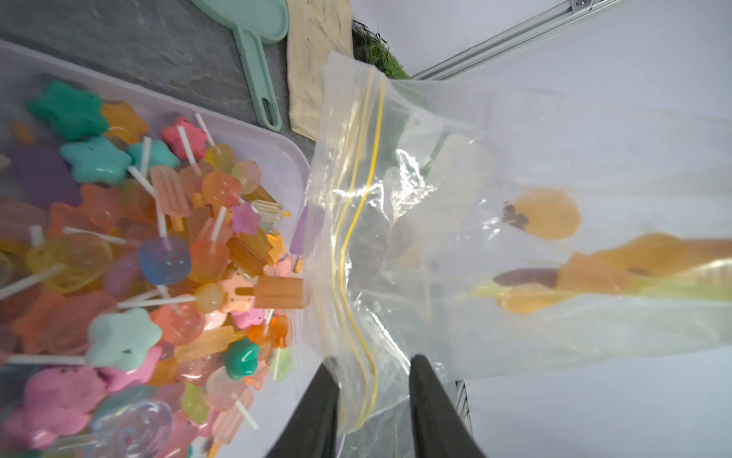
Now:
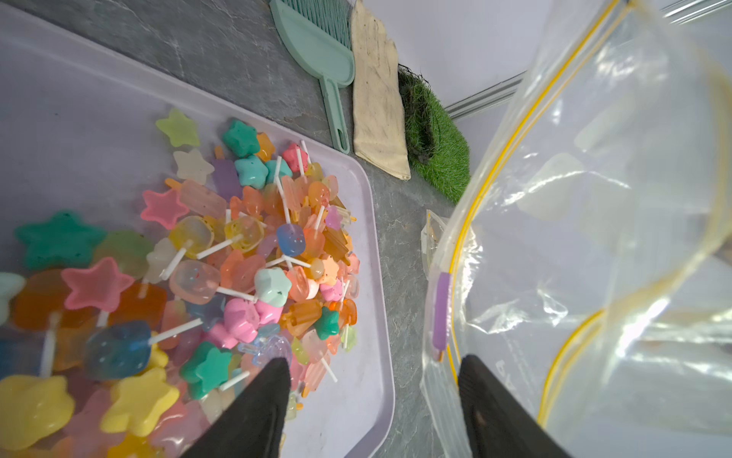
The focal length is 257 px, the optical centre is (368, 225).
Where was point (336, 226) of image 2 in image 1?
[253, 229]
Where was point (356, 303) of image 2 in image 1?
[291, 317]
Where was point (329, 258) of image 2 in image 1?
[238, 275]
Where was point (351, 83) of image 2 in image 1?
[284, 38]
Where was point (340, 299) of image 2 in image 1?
[263, 321]
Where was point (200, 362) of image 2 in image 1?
out of view
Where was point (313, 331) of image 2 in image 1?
[223, 369]
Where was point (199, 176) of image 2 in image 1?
out of view
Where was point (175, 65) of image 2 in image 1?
out of view
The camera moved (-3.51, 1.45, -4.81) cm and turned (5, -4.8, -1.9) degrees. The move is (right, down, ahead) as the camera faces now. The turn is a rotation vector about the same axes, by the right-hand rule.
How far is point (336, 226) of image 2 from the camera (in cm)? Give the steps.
Same point in image 1: (253, 229)
Lens distortion: small
Corrected for the turn = (253, 229) rotated by (-5, 4.8, 1.9) degrees = (277, 248)
Shift in x = 277 - 336 = -59 px
Pixels from centre = 277 - 368 = -91 px
Depth = (focal length * move right - pixels from centre * move ahead) / shift = (257 * (-3.51) - (-91) * (-4.81)) / (-59) = (-902.07 - 437.71) / (-59) = -1339.78 / (-59) = 22.7 cm
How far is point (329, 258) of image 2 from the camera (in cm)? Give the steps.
Same point in image 1: (238, 275)
Lens distortion: small
Corrected for the turn = (238, 275) rotated by (-5, 4.8, 1.9) degrees = (260, 292)
Shift in x = 260 - 329 = -69 px
Pixels from centre = 260 - 368 = -108 px
Depth = (focal length * move right - pixels from centre * move ahead) / shift = (257 * (-3.51) - (-108) * (-4.81)) / (-69) = (-902.07 - 519.48) / (-69) = -1421.55 / (-69) = 20.6 cm
